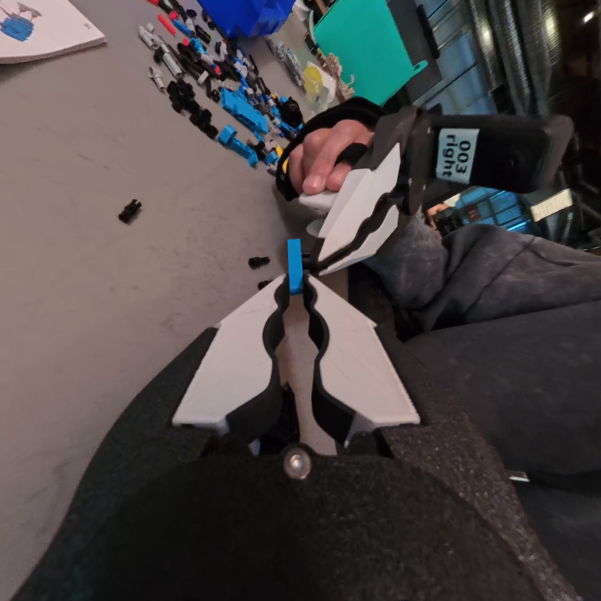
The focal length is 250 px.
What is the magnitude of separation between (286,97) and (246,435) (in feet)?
1.81

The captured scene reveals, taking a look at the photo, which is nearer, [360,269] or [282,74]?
[360,269]

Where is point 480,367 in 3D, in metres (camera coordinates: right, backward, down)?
(0.220, -0.308, 0.082)

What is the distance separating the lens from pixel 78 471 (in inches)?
3.59

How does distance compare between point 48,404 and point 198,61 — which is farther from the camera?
point 198,61

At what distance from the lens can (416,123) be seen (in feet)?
0.58

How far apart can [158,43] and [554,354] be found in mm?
487

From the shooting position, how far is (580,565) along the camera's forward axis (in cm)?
19.3

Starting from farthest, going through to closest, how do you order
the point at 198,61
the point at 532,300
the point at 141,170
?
the point at 532,300
the point at 198,61
the point at 141,170

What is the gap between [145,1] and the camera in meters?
0.23

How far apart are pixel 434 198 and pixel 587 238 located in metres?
5.27

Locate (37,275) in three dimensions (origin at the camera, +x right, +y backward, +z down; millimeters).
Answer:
(-107, -103, -10)

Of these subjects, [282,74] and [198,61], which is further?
[282,74]

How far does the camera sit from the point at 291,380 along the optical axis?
0.19 meters

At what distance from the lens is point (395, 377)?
7.5 centimetres

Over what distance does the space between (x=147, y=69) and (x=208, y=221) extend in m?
0.13

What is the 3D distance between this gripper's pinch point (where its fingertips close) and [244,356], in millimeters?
80

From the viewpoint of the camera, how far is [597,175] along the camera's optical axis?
385.3 centimetres

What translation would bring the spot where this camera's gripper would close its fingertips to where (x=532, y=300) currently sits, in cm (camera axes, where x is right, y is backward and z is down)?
(29.4, -16.6, 1.5)

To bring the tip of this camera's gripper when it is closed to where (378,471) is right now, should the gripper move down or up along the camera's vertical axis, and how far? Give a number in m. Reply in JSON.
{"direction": "down", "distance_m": 0.049}

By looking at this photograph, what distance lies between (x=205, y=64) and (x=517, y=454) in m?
0.51

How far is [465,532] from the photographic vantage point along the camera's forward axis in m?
0.04

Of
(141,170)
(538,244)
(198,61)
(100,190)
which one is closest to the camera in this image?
(100,190)

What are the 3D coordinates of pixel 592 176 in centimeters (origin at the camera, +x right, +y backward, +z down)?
(456.4, -394.7, -194.8)

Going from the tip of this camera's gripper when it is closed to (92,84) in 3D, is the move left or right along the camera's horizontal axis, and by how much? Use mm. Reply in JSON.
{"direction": "left", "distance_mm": 128}

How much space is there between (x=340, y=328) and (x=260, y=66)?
49.8 cm

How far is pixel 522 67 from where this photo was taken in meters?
4.04
